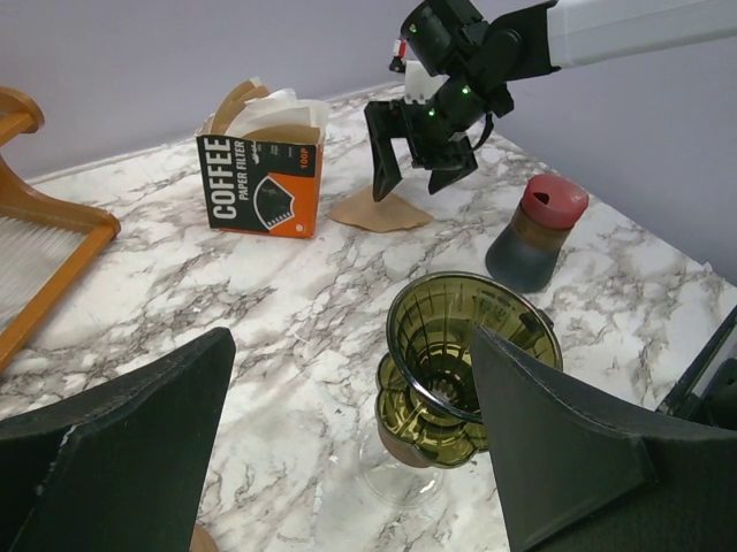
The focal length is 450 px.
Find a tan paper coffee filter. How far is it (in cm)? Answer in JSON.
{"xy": [389, 215], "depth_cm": 65.1}
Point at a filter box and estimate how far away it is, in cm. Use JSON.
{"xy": [261, 175], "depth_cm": 52.8}
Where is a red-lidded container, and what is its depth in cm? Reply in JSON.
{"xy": [523, 255], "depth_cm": 55.1}
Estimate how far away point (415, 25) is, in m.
0.462
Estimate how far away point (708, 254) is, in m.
0.706
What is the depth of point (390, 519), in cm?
38.6
